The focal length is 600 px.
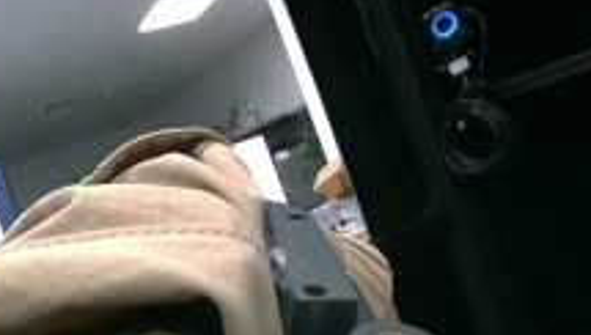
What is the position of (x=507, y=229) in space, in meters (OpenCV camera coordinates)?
(0.508, 0.156, 1.564)

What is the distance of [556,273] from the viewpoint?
1499mm

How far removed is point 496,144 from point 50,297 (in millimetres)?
1506

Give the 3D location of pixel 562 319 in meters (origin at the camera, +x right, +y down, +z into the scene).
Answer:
(0.624, 0.367, 1.520)

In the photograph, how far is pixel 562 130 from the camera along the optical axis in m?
1.419

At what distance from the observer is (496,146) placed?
149.8 centimetres

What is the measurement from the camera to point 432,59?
5.097 feet

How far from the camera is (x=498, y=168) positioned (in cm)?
152.5

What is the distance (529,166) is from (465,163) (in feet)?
0.443

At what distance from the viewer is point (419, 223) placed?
1.599m

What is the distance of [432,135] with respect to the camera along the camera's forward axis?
1.542 meters

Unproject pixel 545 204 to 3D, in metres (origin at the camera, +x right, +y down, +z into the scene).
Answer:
(0.563, 0.090, 1.483)

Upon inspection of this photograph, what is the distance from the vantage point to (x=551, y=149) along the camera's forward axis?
1.445m

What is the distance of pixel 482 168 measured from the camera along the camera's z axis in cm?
149.9

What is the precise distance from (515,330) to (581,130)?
49.9cm
